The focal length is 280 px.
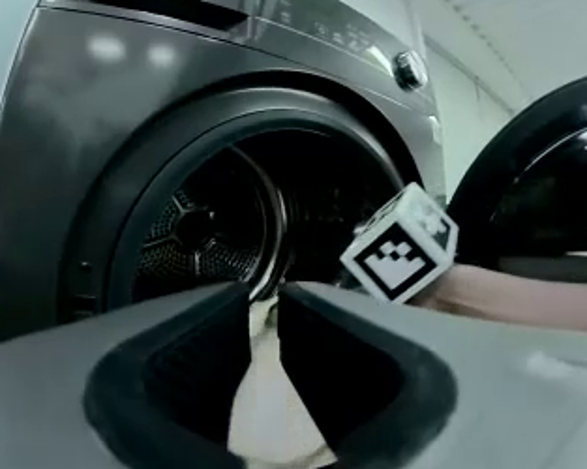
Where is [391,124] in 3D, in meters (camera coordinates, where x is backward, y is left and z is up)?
(-0.355, -0.136, 0.141)

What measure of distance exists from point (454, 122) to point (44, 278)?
10.239 ft

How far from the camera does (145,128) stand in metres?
0.193

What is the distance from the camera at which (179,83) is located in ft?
0.643

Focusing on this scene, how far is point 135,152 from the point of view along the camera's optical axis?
0.198m

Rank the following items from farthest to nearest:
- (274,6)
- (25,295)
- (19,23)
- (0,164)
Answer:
(19,23) > (274,6) > (25,295) > (0,164)

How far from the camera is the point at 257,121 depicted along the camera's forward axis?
0.259 m

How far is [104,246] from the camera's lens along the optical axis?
0.651 feet

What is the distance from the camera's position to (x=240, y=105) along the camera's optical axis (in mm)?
244

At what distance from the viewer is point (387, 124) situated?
35.5 cm

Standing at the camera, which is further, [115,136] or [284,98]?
[284,98]

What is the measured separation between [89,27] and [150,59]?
6.2 cm

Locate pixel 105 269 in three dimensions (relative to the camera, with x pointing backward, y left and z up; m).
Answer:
(-0.203, 0.146, -0.035)

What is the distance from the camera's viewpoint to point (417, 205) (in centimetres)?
24.9

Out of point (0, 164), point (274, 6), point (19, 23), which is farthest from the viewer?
point (19, 23)

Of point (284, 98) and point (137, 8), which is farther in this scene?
point (284, 98)

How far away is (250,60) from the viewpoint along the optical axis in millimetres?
226

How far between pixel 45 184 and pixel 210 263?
59.0 cm

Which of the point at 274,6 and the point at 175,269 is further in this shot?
the point at 175,269

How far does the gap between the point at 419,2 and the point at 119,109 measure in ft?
9.417

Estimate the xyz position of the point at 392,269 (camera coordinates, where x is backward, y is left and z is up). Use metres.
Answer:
(-0.237, -0.081, -0.030)

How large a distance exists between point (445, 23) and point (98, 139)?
327.6cm

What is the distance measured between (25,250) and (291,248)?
0.656 metres
